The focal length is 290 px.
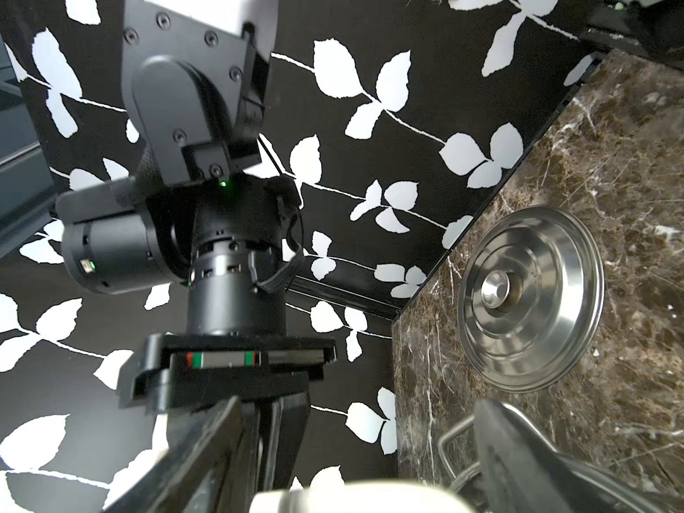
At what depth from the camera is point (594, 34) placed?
414 mm

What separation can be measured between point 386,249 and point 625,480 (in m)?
0.576

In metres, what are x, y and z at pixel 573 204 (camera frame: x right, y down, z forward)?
(0.317, -0.067, 0.374)

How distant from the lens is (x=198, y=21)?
13.6 cm

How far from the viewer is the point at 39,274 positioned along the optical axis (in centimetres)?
67.6

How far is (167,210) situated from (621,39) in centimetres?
58.4

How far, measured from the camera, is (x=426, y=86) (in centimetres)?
50.9

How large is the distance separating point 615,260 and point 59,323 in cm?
94.6

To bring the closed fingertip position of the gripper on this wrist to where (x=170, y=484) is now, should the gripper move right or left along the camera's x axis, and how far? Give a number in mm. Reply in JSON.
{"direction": "left", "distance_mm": 43}

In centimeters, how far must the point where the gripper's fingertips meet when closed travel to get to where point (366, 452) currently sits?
66.3

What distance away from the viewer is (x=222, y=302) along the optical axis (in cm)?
15.8

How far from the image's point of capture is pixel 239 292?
0.162 metres

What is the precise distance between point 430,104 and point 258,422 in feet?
1.824

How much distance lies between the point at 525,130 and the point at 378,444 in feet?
2.313

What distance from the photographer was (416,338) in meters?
0.689

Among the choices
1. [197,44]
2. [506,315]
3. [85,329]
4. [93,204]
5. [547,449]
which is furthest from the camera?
[85,329]

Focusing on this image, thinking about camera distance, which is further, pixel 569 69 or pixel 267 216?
pixel 569 69

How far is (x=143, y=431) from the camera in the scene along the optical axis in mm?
557

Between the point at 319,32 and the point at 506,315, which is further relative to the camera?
the point at 319,32

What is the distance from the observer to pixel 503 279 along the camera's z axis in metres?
0.423

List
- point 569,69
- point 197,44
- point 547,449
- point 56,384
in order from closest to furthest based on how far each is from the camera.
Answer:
1. point 547,449
2. point 197,44
3. point 569,69
4. point 56,384

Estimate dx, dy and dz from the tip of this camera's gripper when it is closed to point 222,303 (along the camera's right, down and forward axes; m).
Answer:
(-0.069, -0.025, 0.061)

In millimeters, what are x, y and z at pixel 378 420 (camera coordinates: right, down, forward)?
(90, 371, 703)

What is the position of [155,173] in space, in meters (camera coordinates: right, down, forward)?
(-0.103, -0.043, 0.165)

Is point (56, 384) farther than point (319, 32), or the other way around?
point (56, 384)

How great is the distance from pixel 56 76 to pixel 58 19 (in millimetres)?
106

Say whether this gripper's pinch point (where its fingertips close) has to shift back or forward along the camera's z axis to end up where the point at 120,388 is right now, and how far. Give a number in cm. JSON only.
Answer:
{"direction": "forward", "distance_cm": 4.1}
